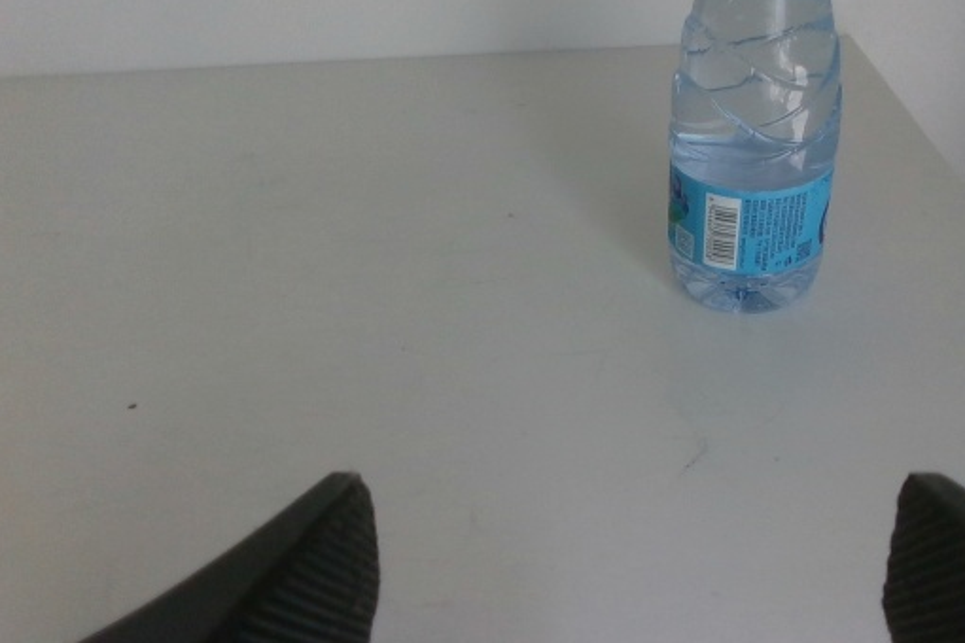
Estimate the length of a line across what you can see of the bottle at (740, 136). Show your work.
True size: about 6.3 cm
Edges: (670, 135), (837, 138)
Size in pixels = sqrt((837 - 670)^2 + (138 - 135)^2) = 167 px
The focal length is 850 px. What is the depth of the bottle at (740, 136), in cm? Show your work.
Distance from the camera = focal length * true size / size in pixels = 850 * 6.3 / 167 = 32.1 cm
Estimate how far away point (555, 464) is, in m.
0.305
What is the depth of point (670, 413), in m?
0.325
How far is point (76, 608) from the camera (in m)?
0.263
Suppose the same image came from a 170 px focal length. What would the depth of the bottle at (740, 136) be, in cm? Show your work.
Distance from the camera = focal length * true size / size in pixels = 170 * 6.3 / 167 = 6.4 cm
